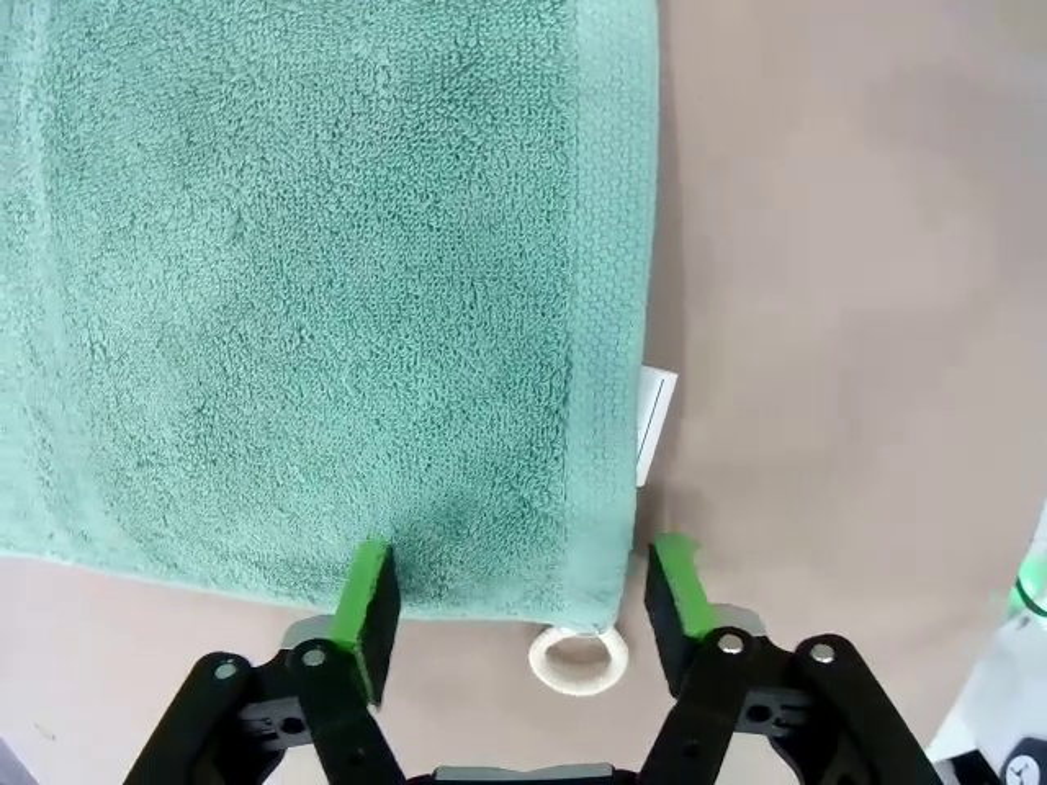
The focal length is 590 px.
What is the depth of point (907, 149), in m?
0.114
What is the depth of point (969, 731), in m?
0.314
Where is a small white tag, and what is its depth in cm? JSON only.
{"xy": [656, 383], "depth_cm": 14.0}
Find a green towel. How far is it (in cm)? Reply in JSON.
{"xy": [324, 249], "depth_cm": 13.3}
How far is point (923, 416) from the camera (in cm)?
13.8
